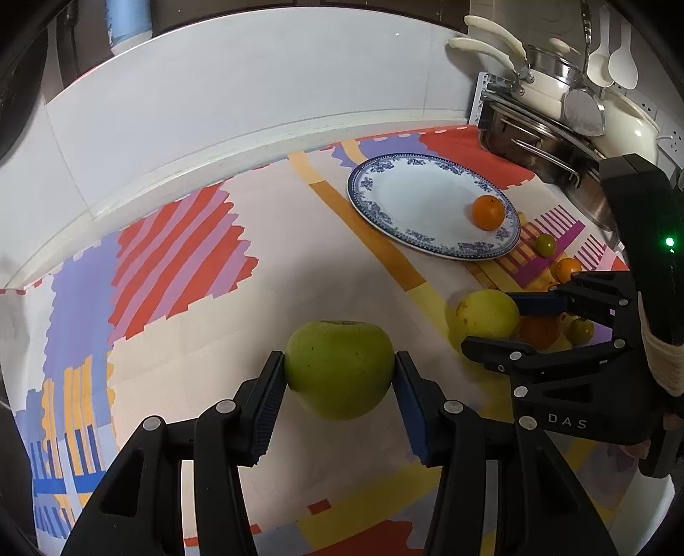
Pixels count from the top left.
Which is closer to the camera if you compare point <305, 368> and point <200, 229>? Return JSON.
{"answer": "point <305, 368>"}
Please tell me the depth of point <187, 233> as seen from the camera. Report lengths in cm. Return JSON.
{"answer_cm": 27}
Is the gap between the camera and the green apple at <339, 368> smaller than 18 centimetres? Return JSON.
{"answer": true}
